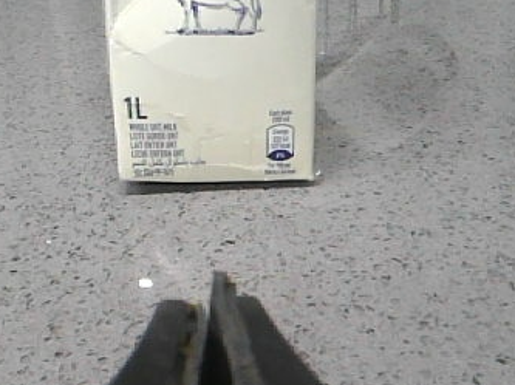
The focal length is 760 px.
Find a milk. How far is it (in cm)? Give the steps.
Position in the image: (206, 25)
Endpoints: (103, 12), (315, 8)
Size in pixels = √((315 - 103)² + (12 - 8)²) = 212 px
Actual size ≈ 7.2 cm
Distance = focal length · actual size / size in pixels = 760 · 7.2 / 212 = 25.8 cm
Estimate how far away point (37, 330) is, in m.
0.226
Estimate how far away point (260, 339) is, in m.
0.102
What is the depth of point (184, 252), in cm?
25.6
